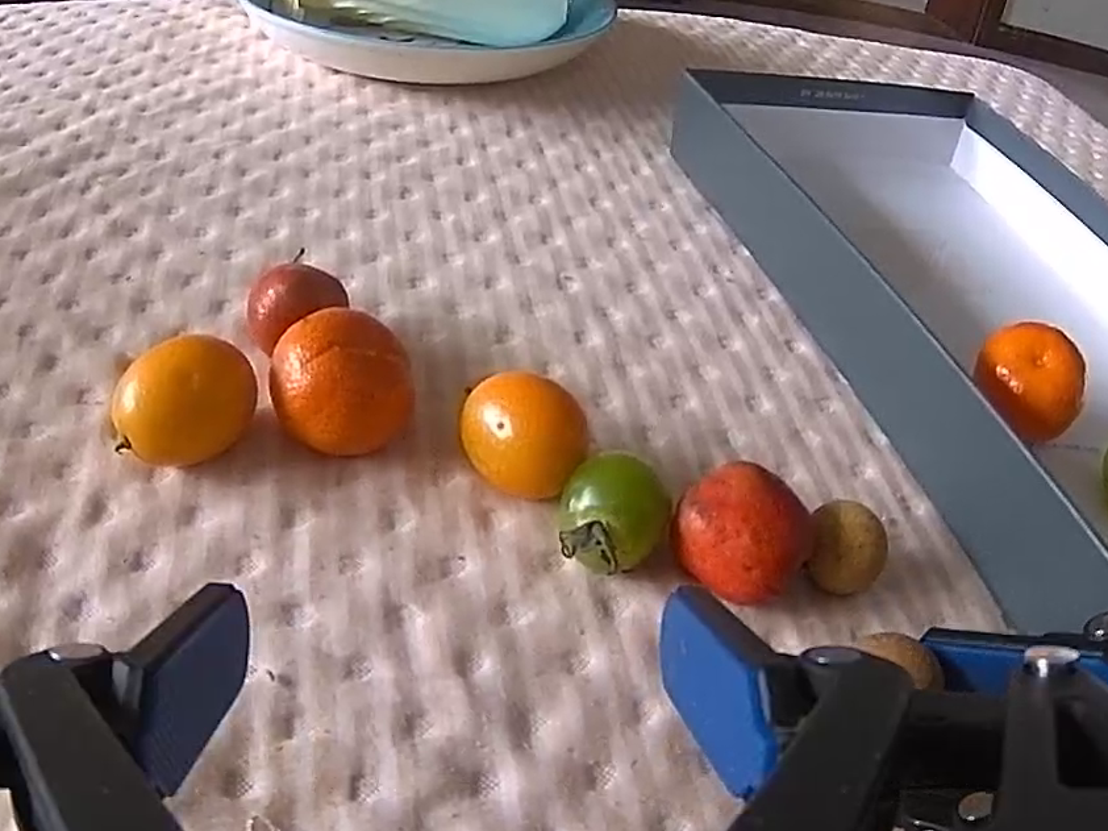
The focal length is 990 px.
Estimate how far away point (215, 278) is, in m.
0.319
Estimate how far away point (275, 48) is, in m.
0.485
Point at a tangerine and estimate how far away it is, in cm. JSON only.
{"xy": [342, 381], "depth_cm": 24.5}
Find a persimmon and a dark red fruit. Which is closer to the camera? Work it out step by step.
Persimmon: at (525, 435), depth ≈ 24.2 cm
Dark red fruit: at (296, 302), depth ≈ 27.3 cm
Comparison: 24.2 < 27.3
Answer: persimmon
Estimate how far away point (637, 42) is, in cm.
54.6
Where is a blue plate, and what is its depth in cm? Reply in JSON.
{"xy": [434, 58], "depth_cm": 43.3}
